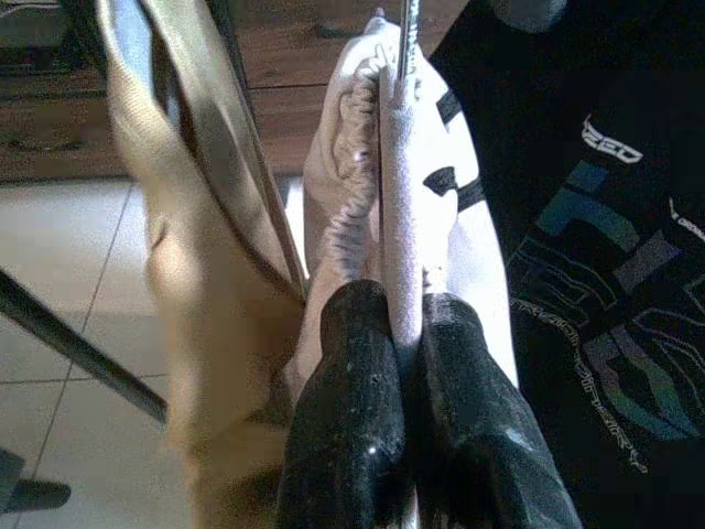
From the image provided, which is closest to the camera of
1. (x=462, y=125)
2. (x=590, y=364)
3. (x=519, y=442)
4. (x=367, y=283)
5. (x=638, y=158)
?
(x=519, y=442)

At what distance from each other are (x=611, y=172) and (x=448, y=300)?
245 mm

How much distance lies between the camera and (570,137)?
0.937 feet

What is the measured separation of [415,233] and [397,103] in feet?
0.091

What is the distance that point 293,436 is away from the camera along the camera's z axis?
63 mm

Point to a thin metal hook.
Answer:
(408, 33)

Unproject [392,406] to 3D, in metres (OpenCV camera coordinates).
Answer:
(0.005, 0.019, 0.061)

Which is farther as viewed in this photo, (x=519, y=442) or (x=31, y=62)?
(x=31, y=62)

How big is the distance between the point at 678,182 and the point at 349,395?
256mm

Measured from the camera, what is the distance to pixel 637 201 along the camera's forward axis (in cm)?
26.6

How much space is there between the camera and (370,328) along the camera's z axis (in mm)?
71

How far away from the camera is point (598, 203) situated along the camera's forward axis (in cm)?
28.9

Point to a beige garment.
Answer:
[188,254]

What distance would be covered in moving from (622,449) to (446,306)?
374 mm

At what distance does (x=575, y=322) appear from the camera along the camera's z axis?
36.3 centimetres

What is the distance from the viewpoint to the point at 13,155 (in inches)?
36.51

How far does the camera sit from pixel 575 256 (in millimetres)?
326

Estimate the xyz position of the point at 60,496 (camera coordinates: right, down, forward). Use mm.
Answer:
(-477, 370, 721)

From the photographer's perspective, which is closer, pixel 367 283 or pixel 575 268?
pixel 367 283
